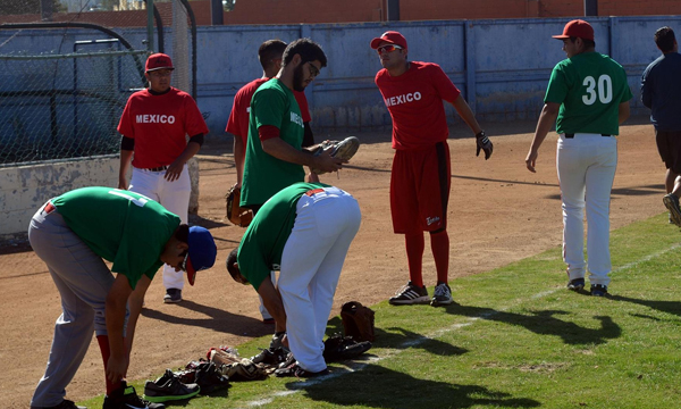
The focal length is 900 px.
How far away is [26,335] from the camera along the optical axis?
7.43m

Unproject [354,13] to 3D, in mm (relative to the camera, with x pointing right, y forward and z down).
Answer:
(560, 35469, -7553)

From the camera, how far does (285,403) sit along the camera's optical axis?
5.18 meters

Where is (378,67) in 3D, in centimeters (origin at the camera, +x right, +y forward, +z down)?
(107, 2522, -384)

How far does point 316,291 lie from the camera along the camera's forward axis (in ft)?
18.6

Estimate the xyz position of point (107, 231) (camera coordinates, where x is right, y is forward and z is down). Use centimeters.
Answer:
(-123, 475, 14)

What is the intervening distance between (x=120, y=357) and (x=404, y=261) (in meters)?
5.39

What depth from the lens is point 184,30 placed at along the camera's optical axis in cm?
1346

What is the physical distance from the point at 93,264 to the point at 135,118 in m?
3.48

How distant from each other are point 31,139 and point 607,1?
24105 millimetres

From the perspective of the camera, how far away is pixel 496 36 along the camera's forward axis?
85.8 ft

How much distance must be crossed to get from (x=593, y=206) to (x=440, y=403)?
10.4ft

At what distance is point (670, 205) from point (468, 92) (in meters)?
15.9

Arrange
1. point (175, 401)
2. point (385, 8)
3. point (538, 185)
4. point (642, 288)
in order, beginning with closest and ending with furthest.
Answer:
1. point (175, 401)
2. point (642, 288)
3. point (538, 185)
4. point (385, 8)

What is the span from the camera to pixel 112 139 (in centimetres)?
1395

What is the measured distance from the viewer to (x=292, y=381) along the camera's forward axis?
223 inches

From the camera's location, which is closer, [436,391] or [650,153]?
[436,391]

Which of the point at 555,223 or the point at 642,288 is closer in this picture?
the point at 642,288

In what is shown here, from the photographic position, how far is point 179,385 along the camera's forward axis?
535 centimetres

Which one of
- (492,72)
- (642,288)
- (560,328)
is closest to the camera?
(560,328)

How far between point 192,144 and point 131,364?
95.7 inches

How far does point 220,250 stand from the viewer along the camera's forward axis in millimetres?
10969

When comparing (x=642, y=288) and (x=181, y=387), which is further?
(x=642, y=288)
